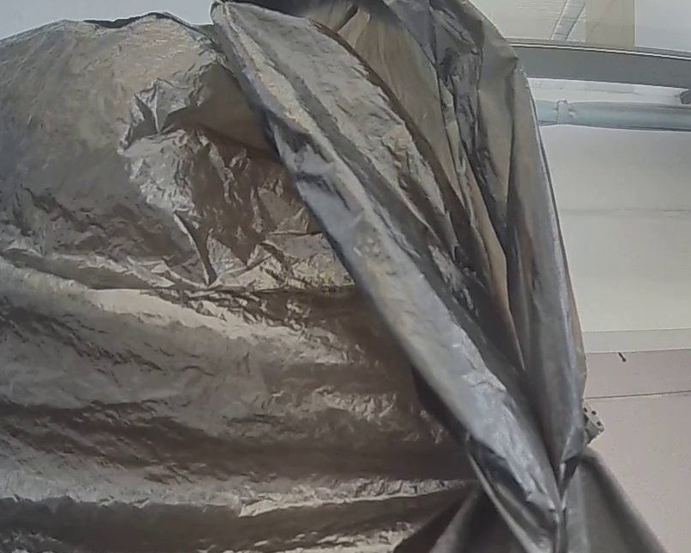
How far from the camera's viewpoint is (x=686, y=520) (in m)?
2.347

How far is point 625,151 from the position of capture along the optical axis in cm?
190.8

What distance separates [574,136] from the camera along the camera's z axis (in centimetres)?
200.7

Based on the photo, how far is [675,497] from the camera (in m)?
2.339

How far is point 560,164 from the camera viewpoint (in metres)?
2.035

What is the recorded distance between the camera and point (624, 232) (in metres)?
1.995

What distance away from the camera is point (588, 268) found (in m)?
2.109

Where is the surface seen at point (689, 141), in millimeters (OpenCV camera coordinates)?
(1718, -687, 1752)

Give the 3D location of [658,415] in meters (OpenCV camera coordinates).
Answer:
(1.832, 0.942, 2.260)

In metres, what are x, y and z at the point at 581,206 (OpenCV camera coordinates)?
(1.189, -0.353, 2.063)

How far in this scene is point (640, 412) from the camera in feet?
7.547

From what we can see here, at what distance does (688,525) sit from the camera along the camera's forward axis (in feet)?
7.703
